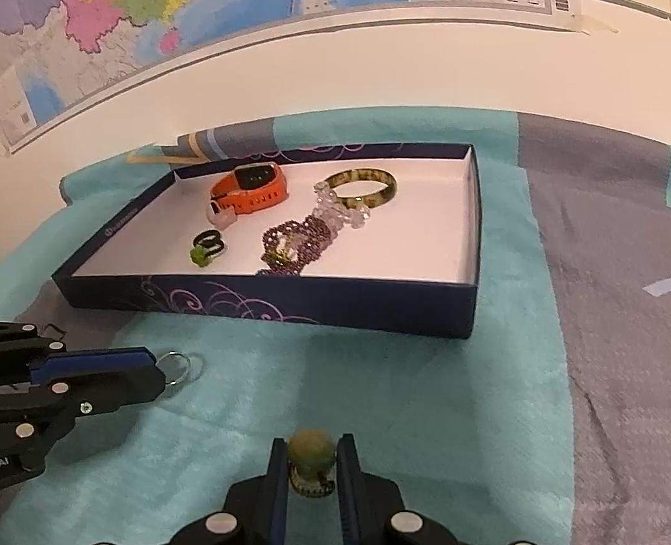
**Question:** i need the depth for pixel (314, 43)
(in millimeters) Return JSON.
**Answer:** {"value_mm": 363}

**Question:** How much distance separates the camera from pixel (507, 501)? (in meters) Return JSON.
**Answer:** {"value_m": 0.107}

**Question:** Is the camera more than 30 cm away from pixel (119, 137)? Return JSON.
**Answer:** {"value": true}

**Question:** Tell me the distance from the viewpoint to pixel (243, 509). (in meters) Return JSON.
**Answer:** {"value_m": 0.077}

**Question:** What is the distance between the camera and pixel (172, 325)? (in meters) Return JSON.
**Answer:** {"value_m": 0.218}

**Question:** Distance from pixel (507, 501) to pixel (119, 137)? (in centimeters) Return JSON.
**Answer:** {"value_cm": 62.1}

